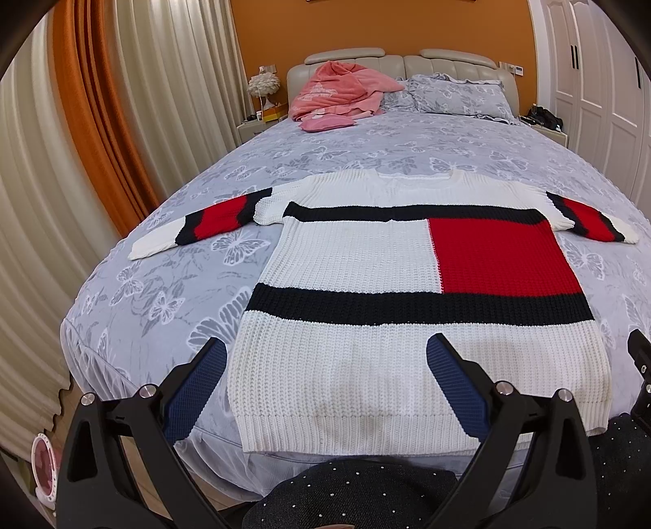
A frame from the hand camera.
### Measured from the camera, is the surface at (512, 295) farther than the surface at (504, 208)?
No

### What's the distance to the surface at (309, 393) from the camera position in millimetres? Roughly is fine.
208 millimetres

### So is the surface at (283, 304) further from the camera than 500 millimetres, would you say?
No

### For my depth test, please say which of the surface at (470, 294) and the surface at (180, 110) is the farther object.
The surface at (180, 110)

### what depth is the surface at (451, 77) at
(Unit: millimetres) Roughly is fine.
1179 millimetres

